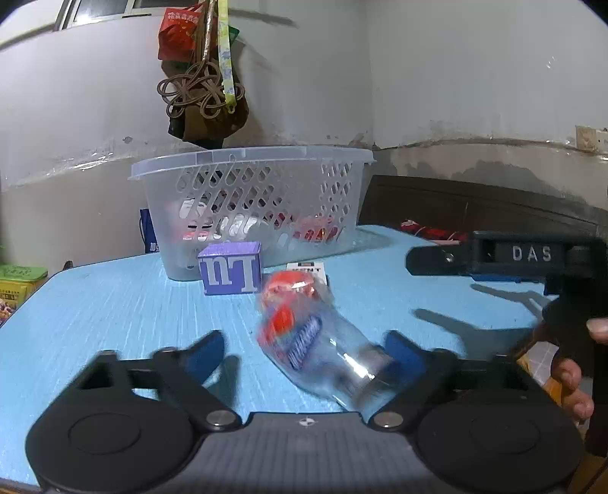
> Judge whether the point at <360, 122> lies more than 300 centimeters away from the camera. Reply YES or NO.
NO.
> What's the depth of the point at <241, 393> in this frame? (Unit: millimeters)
137 millimeters.
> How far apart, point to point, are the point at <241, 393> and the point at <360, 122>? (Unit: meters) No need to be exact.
1.51 meters.
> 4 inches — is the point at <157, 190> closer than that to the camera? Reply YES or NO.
NO.
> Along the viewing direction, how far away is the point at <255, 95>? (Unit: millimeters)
1058 millimeters.
